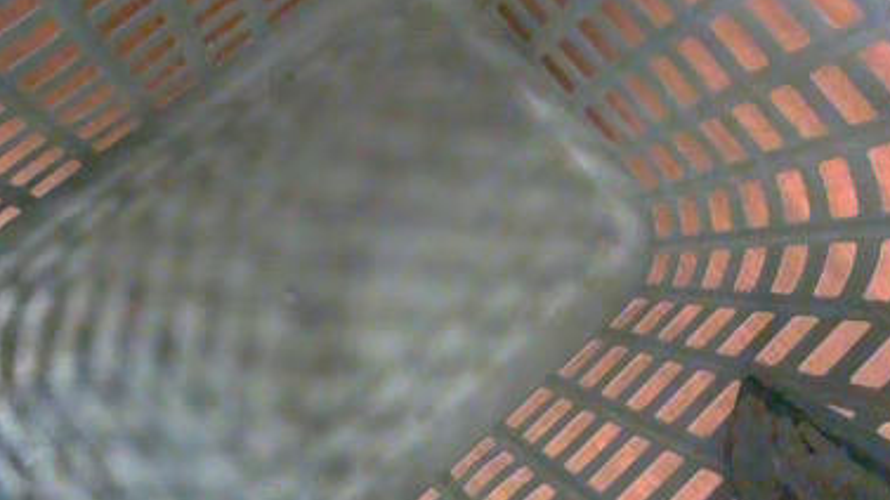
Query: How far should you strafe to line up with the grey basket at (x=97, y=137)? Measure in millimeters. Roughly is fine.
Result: Left 128 mm
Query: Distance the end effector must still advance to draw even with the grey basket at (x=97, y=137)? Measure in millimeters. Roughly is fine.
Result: About 269 mm
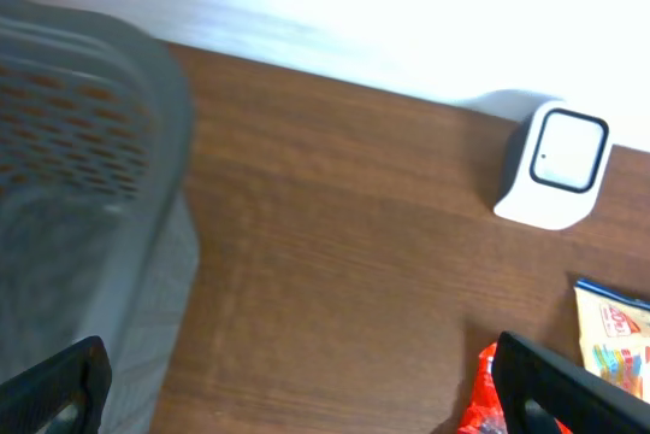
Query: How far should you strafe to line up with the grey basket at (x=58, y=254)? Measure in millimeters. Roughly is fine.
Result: Left 264 mm
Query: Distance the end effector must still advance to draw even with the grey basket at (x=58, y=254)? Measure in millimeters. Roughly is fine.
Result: About 284 mm
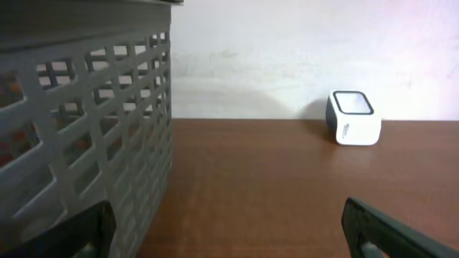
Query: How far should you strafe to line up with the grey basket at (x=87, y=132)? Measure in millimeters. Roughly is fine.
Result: Left 90 mm
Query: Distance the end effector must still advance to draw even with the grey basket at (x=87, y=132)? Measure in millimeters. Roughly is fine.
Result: About 59 mm
